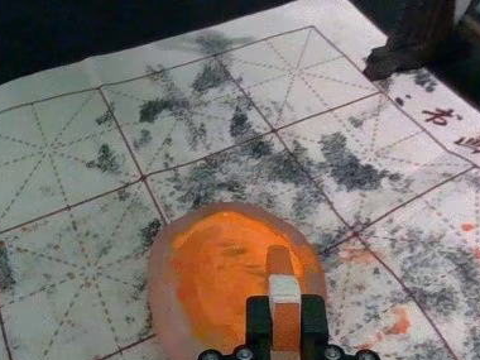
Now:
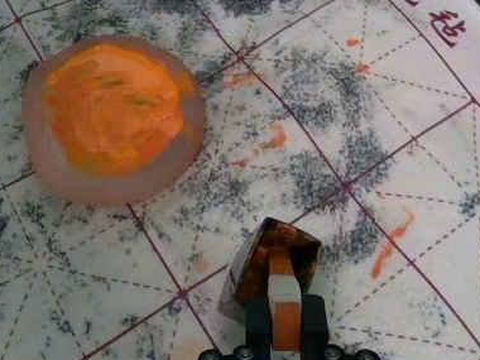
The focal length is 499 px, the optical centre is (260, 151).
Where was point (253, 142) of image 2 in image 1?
[375, 325]
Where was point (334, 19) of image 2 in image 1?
[446, 202]
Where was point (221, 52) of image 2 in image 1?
[335, 226]
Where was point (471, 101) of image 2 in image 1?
out of view
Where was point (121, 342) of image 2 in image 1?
out of view
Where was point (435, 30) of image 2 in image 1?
out of view
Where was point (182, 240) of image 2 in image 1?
out of view
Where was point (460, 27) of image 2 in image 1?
out of view
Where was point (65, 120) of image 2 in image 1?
[189, 286]
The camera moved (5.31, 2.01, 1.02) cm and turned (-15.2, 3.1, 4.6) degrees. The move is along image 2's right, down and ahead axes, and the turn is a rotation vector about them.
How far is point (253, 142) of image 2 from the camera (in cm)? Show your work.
Same point in image 1: (375, 325)
Lens distortion: small
With the camera's turn undone = (375, 325) rotated by (15.2, -3.1, -4.6) degrees = (349, 177)
Parallax in x = 349 - 253 = 96 px
Pixels from centre = 349 - 260 = 89 px
Depth = (focal length * move right - pixels from centre * move ahead) / parallax = (499 * 5.31 - 89 * 1.02) / 96 = (2649.69 - 90.78) / 96 = 2558.91 / 96 = 26.7 cm
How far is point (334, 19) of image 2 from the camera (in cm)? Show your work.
Same point in image 1: (446, 202)
Lens distortion: small
With the camera's turn undone = (446, 202) rotated by (15.2, -3.1, -4.6) degrees = (416, 55)
Parallax in x = 416 - 334 = 82 px
Pixels from centre = 416 - 260 = 156 px
Depth = (focal length * move right - pixels from centre * move ahead) / parallax = (499 * 5.31 - 156 * 1.02) / 82 = (2649.69 - 159.12) / 82 = 2490.57 / 82 = 30.4 cm
